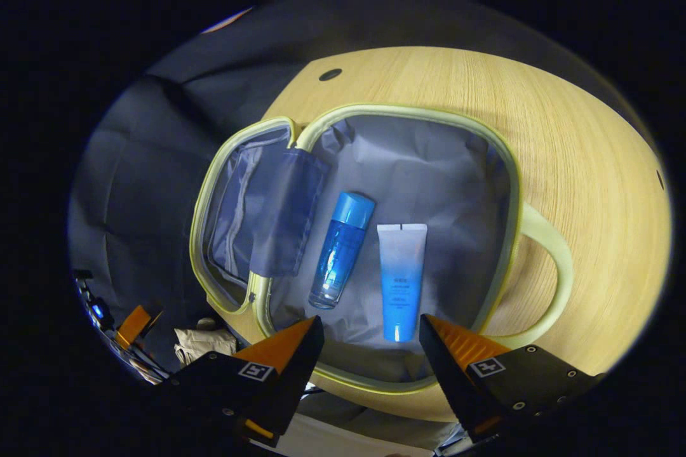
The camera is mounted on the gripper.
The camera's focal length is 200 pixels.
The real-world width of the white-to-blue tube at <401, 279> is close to 4 cm.
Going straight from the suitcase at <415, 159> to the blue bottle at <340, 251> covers 14 cm.
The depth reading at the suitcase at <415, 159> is 21 cm.
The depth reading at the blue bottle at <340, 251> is 21 cm.
